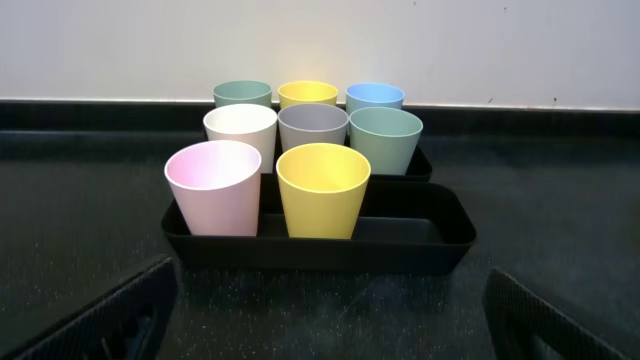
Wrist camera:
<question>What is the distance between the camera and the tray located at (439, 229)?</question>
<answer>That's 320mm.</answer>
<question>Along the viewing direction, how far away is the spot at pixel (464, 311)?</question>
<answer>I'd say 252mm.</answer>
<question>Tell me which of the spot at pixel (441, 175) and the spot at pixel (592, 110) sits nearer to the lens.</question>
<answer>The spot at pixel (441, 175) sits closer.</answer>
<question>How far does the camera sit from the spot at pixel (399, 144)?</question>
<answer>Estimated at 316mm.</answer>
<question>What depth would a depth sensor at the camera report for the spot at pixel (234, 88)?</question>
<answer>It's roughly 435mm from the lens.</answer>
